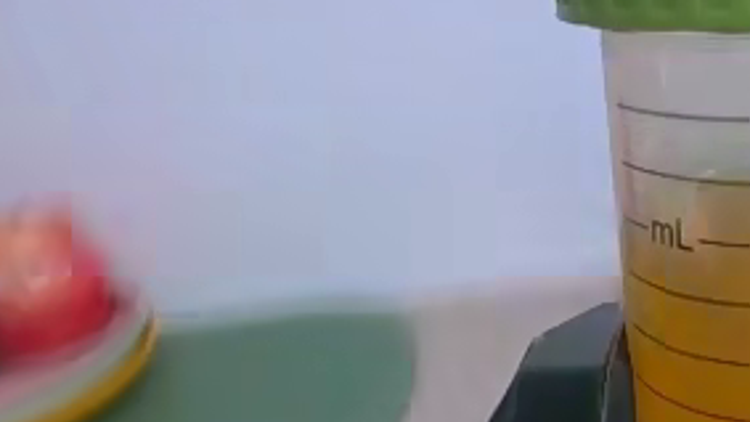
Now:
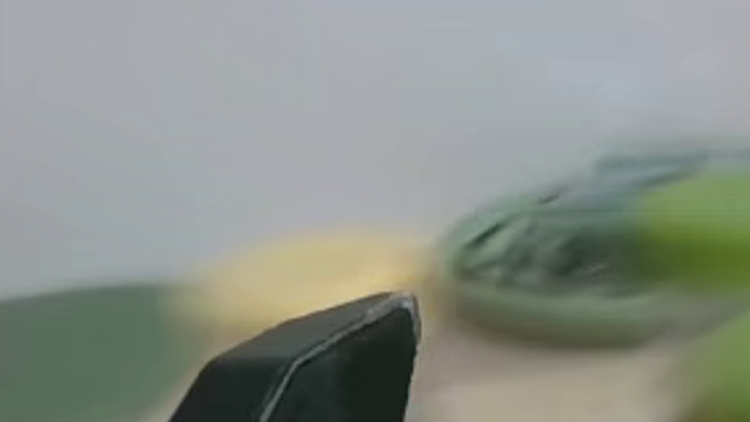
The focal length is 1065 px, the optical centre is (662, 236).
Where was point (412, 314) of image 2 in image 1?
on the gripper
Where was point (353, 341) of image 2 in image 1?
on the gripper
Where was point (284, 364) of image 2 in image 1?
on the gripper
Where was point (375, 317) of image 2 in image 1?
on the gripper
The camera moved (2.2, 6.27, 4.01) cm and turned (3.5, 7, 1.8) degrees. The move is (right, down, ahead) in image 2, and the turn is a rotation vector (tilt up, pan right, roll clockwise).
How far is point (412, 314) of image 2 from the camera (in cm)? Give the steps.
Same point in image 1: it moves with the camera, so can't triangulate
Depth ~ 10.1 cm
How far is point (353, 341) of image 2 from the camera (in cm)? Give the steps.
Same point in image 1: it moves with the camera, so can't triangulate
Depth ~ 8.5 cm
